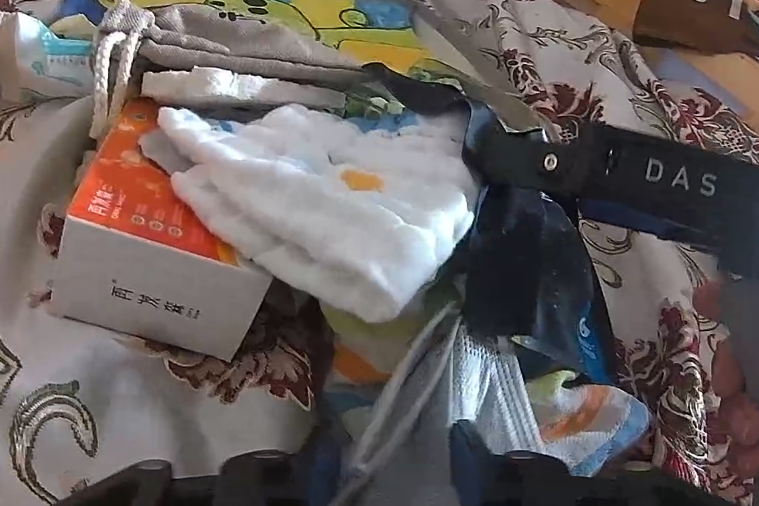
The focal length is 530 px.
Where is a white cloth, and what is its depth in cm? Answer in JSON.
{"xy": [351, 211], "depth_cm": 16.7}
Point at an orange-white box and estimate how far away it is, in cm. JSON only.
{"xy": [141, 268], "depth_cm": 16.1}
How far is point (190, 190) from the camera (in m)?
0.174
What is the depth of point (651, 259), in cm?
31.1
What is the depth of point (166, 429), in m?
0.157
